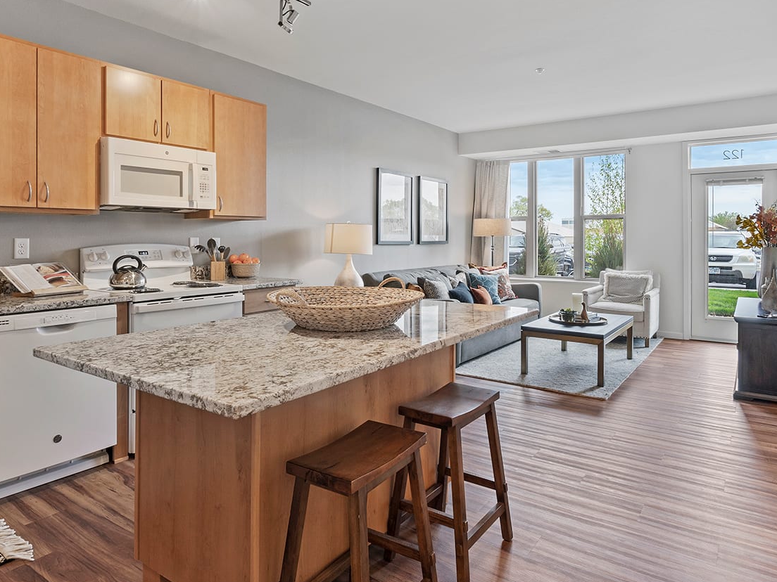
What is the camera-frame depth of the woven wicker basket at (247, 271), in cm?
409.8
